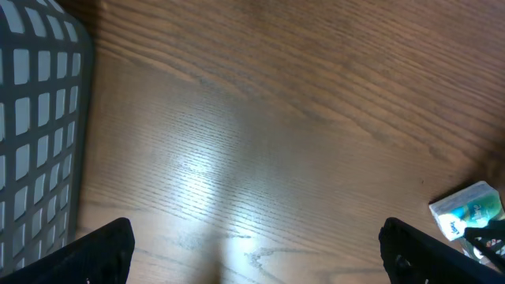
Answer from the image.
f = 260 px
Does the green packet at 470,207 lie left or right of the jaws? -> Right, as far as I can tell.
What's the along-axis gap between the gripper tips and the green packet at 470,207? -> 18.6 centimetres ahead.
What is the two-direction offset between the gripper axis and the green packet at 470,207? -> It's 27.9 centimetres to the right and 14.6 centimetres down.
